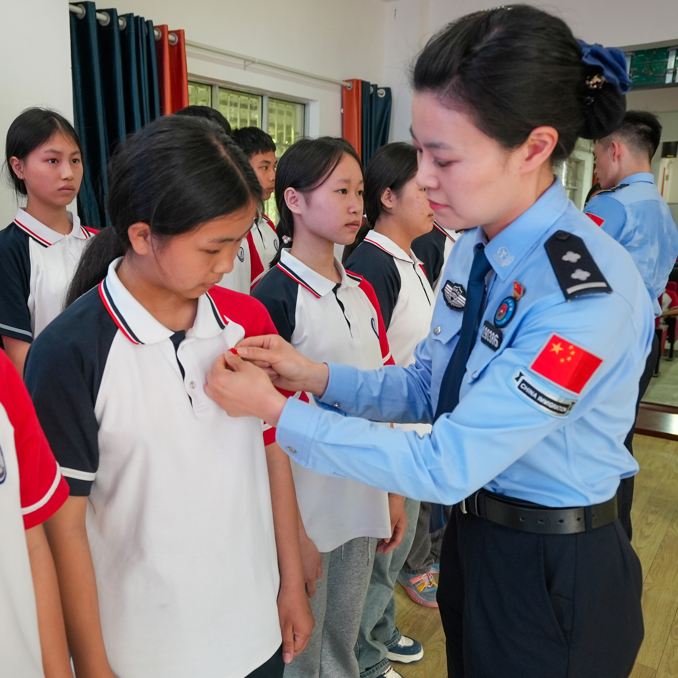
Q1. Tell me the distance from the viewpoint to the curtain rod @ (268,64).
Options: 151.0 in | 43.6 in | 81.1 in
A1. 151.0 in

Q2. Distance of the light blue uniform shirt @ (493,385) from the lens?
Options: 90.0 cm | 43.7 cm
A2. 90.0 cm

